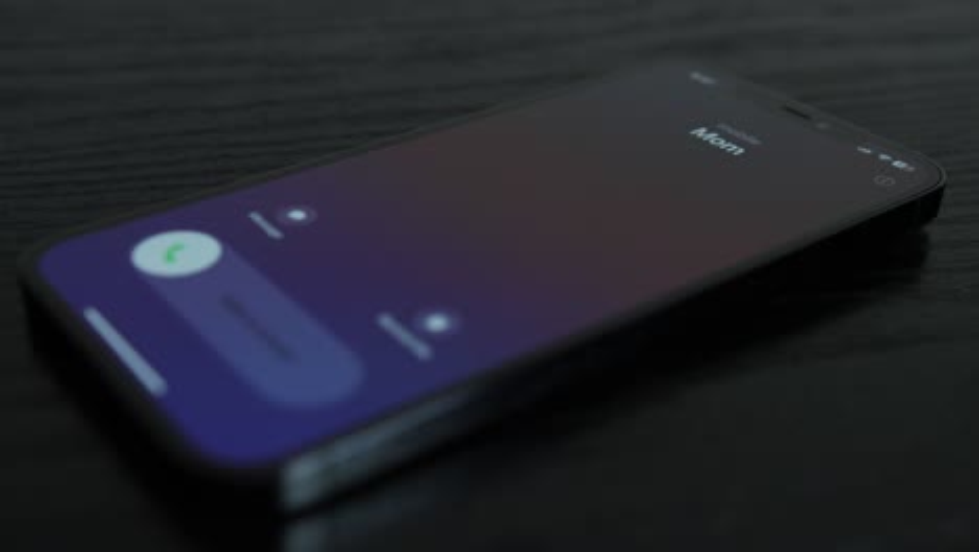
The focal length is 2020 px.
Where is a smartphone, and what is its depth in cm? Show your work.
Location: (454, 268)
Edge pixels: (97, 369), (931, 162)
Apparent span = √((931 − 97)² + (369 − 162)²) = 859 px
Actual span ≈ 11.8 cm
Distance from the camera = focal length × actual span / apparent span = 2020 × 11.8 / 859 = 27.7 cm
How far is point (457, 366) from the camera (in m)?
0.256
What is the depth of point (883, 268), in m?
0.293
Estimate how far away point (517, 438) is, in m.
0.258
